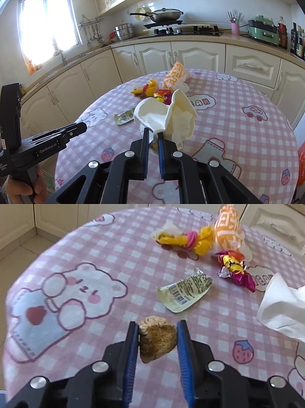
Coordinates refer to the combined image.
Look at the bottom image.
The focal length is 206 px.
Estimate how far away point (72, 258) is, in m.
0.23
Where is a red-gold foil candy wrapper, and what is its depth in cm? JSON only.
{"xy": [234, 266], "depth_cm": 25.2}
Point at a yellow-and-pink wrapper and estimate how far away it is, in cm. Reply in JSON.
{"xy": [188, 240], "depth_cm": 28.3}
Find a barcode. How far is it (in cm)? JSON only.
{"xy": [175, 294], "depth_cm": 22.6}
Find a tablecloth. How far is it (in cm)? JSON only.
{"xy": [88, 353], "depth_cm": 15.3}
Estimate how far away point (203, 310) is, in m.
0.22
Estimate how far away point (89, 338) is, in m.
0.16
